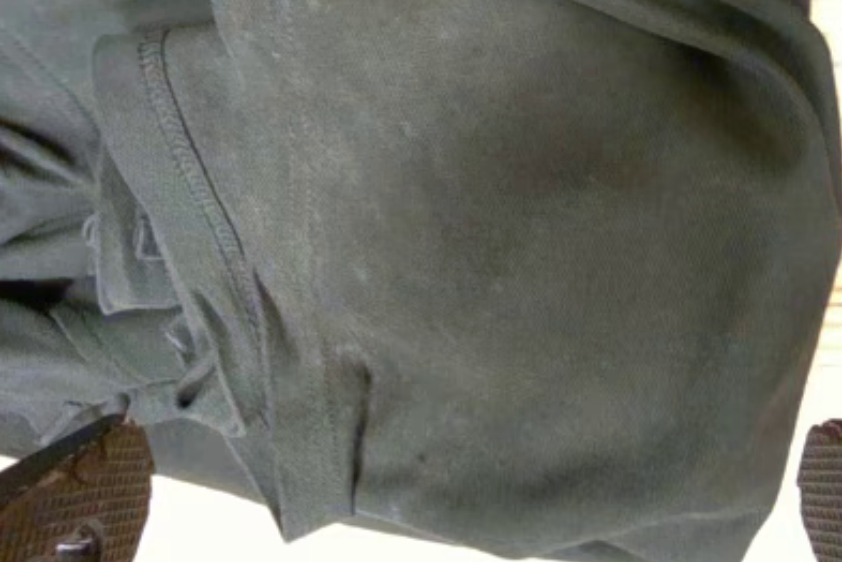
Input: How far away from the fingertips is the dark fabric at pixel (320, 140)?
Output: 0.109 metres
